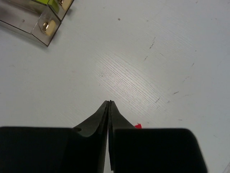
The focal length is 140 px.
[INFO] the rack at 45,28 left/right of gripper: left
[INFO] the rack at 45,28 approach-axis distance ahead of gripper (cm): 24.2
